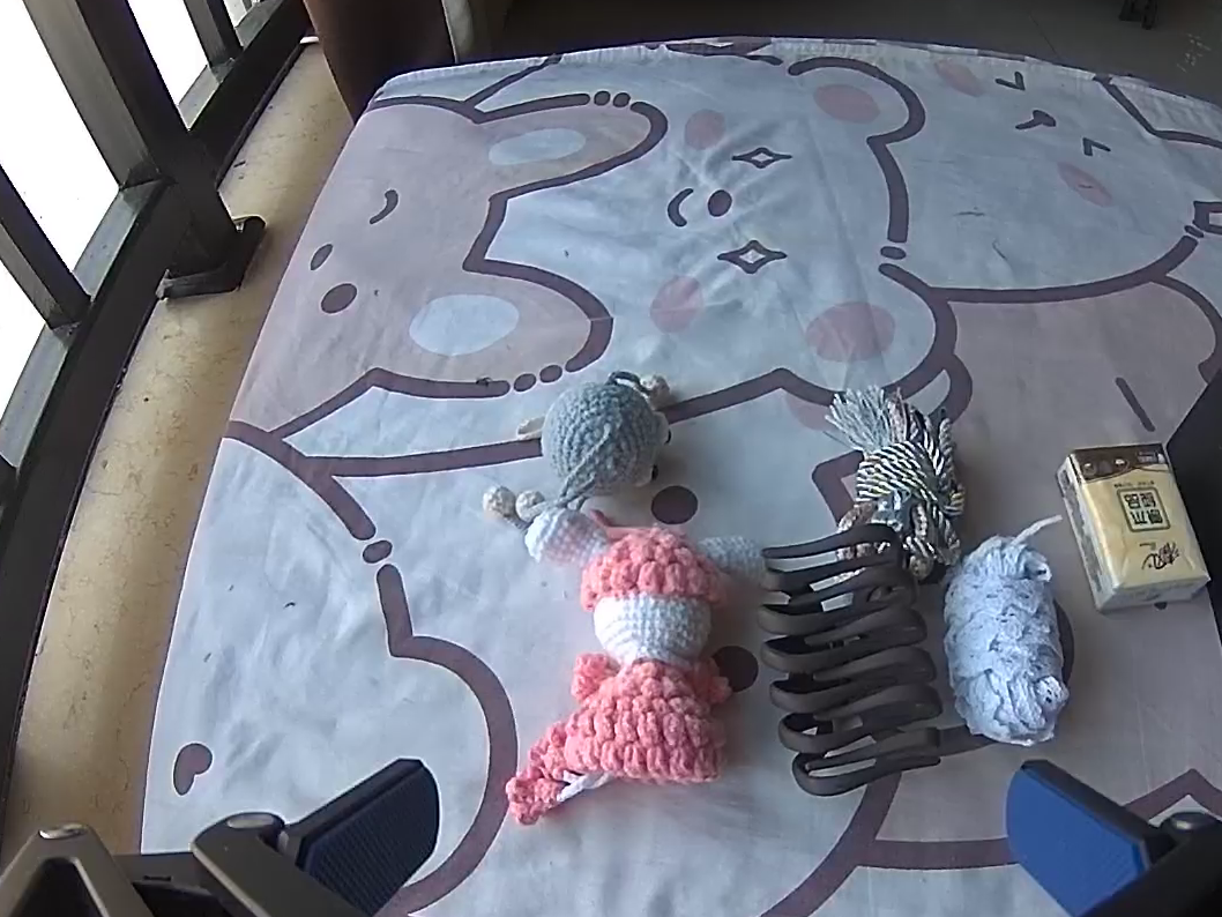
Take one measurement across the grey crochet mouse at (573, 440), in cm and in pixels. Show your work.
Real span ≈ 4.5 cm
Opposite edges: (559, 399), (592, 494)
Span in the image = √((592 − 559)² + (494 − 399)²) = 101 px
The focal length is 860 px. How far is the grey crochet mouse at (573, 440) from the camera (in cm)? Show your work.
Depth = focal length × real span ÷ span in the image = 860 × 4.5 ÷ 101 = 38.3 cm
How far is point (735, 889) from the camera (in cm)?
32.6
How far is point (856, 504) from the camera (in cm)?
37.7
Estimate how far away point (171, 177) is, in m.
0.48
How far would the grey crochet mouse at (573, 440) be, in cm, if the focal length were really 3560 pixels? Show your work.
Depth = focal length × real span ÷ span in the image = 3560 × 4.5 ÷ 101 = 158.6 cm
